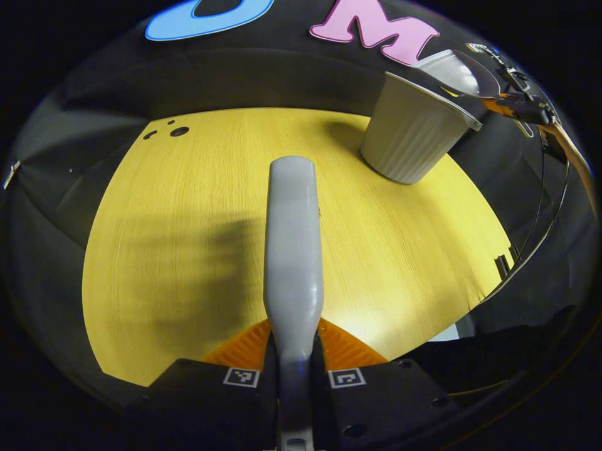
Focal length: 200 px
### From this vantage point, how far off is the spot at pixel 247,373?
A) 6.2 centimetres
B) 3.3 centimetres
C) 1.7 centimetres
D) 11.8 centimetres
A

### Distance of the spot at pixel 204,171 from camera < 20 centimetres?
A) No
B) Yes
A

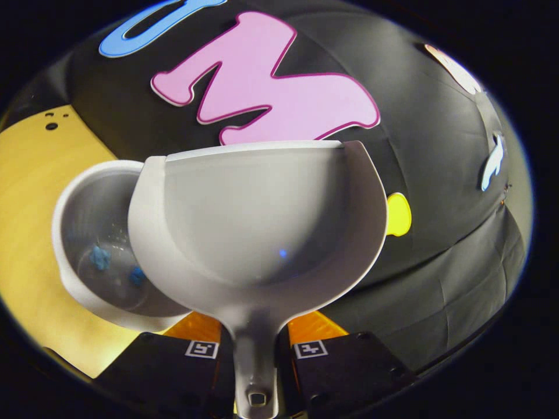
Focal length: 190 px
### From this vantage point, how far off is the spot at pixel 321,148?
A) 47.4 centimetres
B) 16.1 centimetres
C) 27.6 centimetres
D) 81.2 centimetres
B

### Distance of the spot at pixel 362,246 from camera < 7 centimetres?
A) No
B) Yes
A

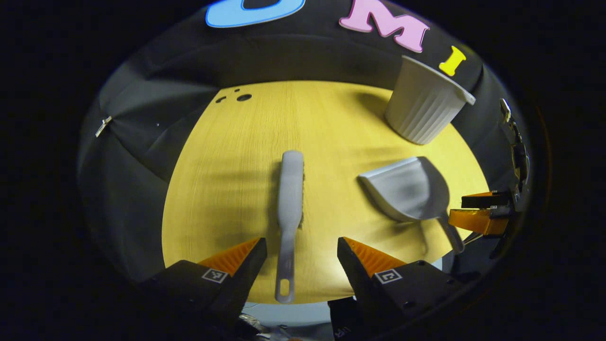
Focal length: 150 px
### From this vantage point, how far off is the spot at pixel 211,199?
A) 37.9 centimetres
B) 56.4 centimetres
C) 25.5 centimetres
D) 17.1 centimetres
C

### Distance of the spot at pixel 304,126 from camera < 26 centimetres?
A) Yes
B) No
B

